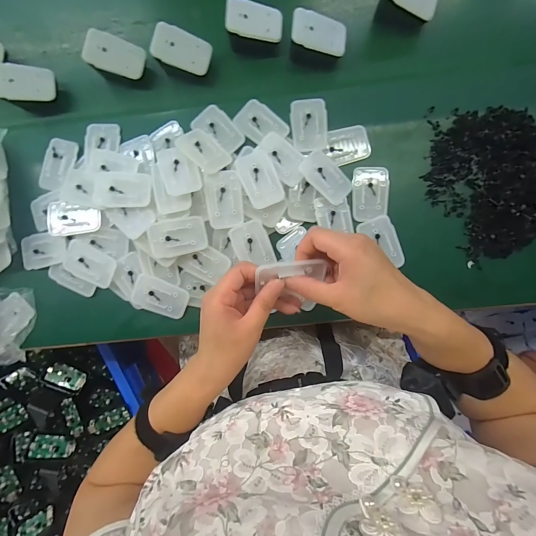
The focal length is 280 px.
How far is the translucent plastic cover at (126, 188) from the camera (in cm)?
35.5
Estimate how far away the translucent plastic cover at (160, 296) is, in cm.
36.4
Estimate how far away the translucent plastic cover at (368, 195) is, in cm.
36.3
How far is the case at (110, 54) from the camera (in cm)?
36.1
